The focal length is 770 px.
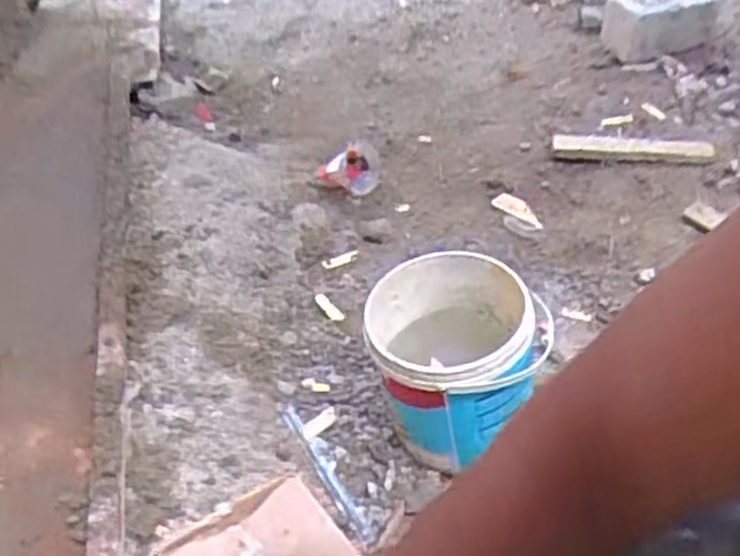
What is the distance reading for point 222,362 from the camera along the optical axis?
0.969 meters

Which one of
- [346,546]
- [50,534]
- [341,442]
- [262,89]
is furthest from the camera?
[262,89]

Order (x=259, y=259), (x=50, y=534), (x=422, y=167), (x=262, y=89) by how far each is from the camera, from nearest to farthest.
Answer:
(x=50, y=534)
(x=259, y=259)
(x=422, y=167)
(x=262, y=89)

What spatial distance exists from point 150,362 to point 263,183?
39.4 centimetres

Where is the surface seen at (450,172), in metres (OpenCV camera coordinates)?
(0.139, -0.180, 1.322)

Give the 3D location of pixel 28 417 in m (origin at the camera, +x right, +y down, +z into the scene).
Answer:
(-0.383, 0.157, 0.868)

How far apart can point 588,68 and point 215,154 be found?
805 mm

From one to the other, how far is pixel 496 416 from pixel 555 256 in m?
0.405

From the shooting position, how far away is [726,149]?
1.325 meters

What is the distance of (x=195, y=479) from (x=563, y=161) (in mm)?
830

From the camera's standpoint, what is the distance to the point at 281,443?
903mm

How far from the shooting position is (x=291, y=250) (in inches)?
45.57

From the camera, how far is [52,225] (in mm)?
1138

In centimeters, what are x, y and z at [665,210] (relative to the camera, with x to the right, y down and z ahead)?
(46.2, -10.6, 120.7)

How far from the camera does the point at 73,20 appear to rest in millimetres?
1776

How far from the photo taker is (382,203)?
49.64 inches

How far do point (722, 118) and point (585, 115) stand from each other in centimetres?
24.5

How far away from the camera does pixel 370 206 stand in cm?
125.4

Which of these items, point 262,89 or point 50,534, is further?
point 262,89

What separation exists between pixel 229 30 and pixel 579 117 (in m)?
0.865

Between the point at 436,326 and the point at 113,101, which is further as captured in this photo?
the point at 113,101

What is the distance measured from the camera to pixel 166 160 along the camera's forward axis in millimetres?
1268

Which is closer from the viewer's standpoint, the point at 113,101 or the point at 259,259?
the point at 259,259
